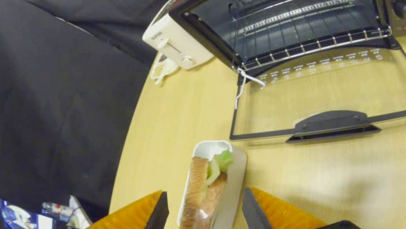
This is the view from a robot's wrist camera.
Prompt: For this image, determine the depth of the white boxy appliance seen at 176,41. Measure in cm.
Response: 36.8 centimetres

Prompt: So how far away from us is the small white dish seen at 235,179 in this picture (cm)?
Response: 22.2 centimetres

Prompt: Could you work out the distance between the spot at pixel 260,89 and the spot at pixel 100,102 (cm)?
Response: 71.6 centimetres

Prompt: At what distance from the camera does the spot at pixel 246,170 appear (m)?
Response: 0.244 metres

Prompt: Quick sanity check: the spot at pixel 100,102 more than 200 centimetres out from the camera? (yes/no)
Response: no

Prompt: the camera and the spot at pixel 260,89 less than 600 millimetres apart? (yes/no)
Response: yes

